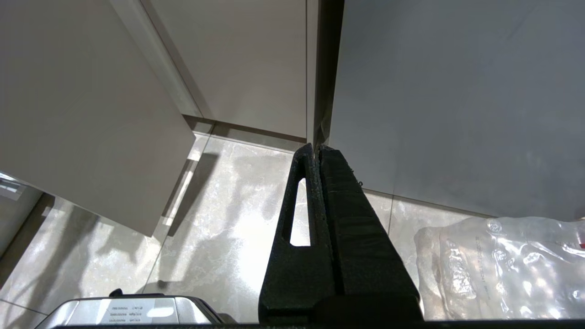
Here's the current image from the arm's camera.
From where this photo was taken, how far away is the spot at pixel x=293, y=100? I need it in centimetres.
The camera is 65.4 centimetres from the spot at pixel x=293, y=100.
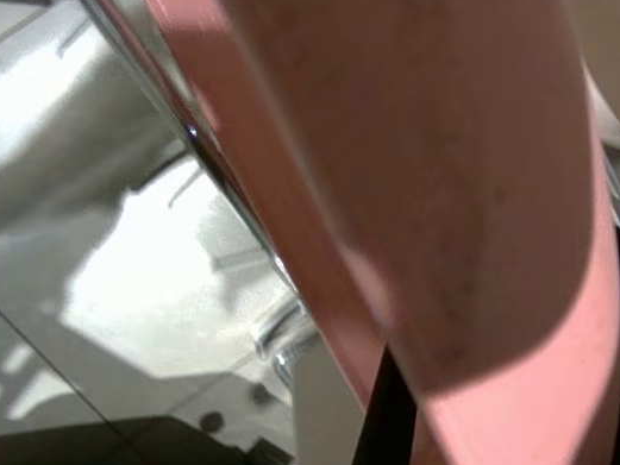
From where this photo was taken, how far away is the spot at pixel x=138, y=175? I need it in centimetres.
The camera is 80.1 centimetres from the spot at pixel x=138, y=175.
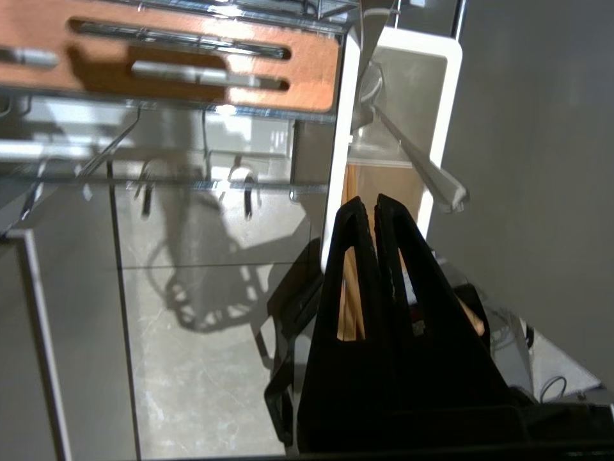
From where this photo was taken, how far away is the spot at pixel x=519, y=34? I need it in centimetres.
The camera is 30.4 centimetres from the spot at pixel x=519, y=34.
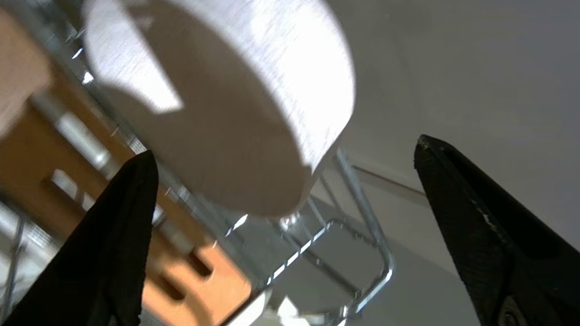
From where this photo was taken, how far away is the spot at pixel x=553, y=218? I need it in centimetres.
The camera is 30.0 centimetres from the spot at pixel x=553, y=218.
